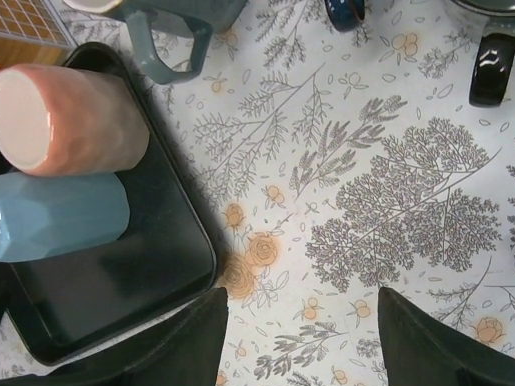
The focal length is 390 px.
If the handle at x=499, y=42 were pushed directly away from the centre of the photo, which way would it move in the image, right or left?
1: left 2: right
2: right
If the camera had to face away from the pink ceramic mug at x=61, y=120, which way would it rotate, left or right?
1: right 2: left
1: right
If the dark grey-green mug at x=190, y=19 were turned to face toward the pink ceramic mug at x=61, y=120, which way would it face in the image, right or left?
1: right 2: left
2: left
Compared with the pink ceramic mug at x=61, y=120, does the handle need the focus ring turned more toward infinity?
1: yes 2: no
2: no
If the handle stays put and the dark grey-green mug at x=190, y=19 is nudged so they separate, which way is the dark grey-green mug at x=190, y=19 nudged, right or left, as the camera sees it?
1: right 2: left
2: left
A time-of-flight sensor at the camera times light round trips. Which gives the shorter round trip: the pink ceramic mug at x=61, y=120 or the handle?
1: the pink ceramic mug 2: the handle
2: the handle
